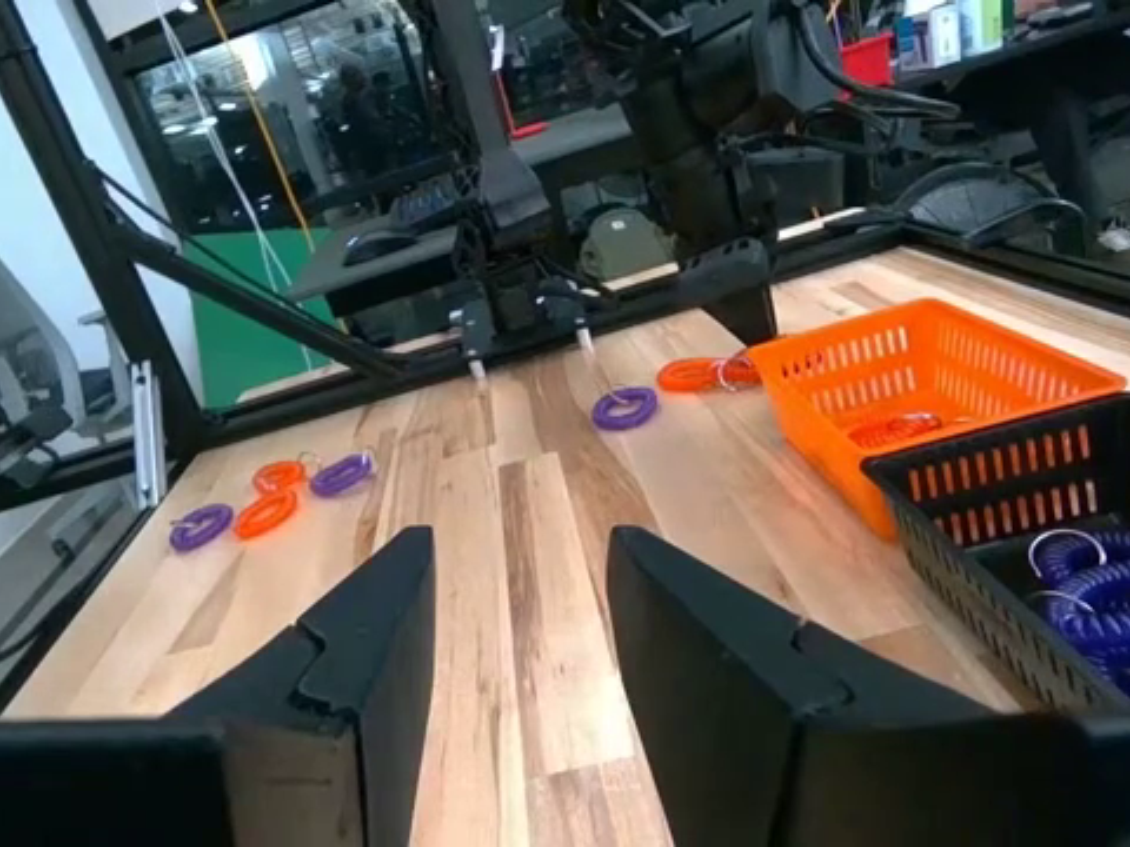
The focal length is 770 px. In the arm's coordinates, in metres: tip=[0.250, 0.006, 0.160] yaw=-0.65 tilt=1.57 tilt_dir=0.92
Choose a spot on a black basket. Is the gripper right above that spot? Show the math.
Black basket: at (1088, 467)
Going straight down, the gripper lands: below the image
Offset right in the image ≈ 0.215 m
Offset up in the image ≈ 0.191 m
Image right, in the arm's axes = (cos(yaw), sin(yaw)) = (cos(-0.65), sin(-0.65)) = (0.796, -0.605)
Image up, in the arm's axes = (-sin(yaw), cos(yaw)) = (0.605, 0.796)
Move = offset right × image right + offset up × image up = 0.215 × (0.796, -0.605) + 0.191 × (0.605, 0.796) = (0.287, 0.022) m
Goal = tip + move = (0.250, 0.006) + (0.287, 0.022) = (0.537, 0.028) m
Length of the move = √(0.287² + 0.022²) = 0.288 m
Lined up (within 0.02 m)? 0.288 ≥ 0.02, so no
